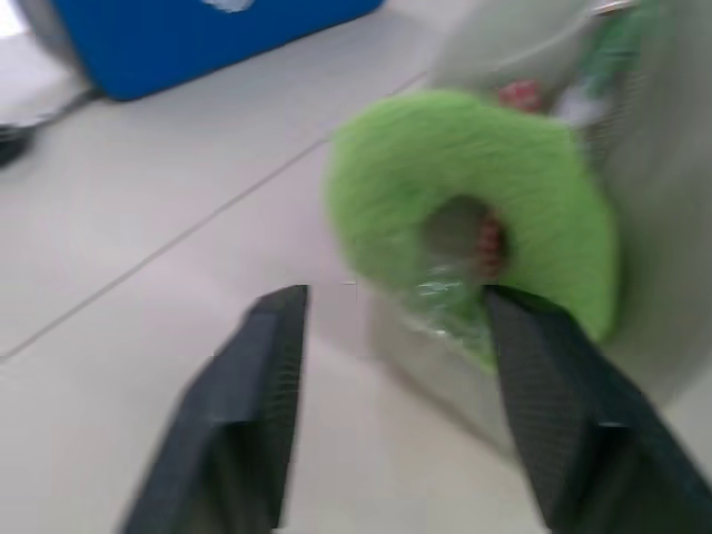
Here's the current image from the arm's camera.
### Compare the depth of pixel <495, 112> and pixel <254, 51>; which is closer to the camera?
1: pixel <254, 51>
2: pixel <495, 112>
2: pixel <495, 112>

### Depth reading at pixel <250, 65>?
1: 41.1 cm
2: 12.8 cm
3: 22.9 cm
1: 41.1 cm

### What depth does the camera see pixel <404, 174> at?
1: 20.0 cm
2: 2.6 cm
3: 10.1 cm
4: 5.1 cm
3: 10.1 cm

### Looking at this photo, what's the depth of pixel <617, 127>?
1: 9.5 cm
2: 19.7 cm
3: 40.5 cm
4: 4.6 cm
1: 9.5 cm

